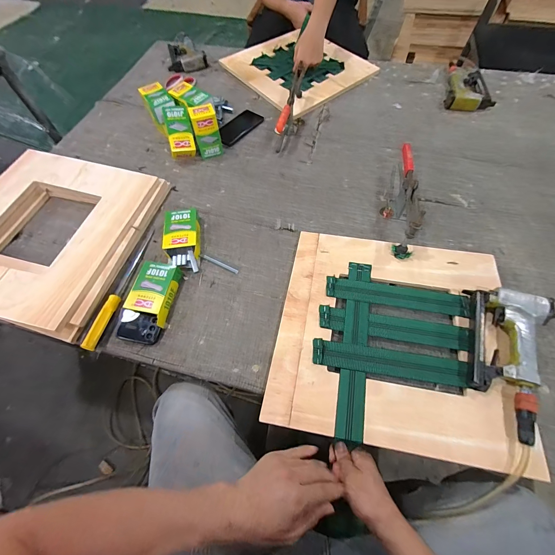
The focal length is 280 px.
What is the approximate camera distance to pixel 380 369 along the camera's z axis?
0.504 metres

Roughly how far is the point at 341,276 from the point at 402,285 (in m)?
0.125

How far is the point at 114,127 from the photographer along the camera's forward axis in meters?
0.885

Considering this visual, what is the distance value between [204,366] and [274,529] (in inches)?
10.49

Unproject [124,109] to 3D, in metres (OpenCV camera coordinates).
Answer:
(-0.499, -0.548, 0.916)

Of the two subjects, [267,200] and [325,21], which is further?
[325,21]

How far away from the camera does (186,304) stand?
58.8 centimetres

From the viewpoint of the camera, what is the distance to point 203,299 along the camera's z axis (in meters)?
0.592

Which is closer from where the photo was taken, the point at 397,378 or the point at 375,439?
the point at 375,439

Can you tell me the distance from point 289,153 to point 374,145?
24.4cm

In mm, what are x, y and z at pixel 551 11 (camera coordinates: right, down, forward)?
(1226, -1194, 1256)

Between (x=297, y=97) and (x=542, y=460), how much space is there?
102.9 centimetres

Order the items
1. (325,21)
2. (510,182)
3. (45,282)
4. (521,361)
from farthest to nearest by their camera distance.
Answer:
1. (325,21)
2. (510,182)
3. (45,282)
4. (521,361)

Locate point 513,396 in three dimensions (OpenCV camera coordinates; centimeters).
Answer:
(38.7, 19.5, 45.9)

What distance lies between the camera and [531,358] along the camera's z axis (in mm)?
471

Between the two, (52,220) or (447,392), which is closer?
(447,392)

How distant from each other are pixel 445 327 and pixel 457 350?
0.143ft

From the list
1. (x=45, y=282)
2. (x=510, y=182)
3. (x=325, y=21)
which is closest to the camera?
(x=45, y=282)

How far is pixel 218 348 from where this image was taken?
0.540m

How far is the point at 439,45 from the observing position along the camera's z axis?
156.4 cm

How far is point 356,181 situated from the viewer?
2.439 feet

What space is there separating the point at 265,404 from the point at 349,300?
25.2cm

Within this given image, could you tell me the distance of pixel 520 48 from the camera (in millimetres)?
1283
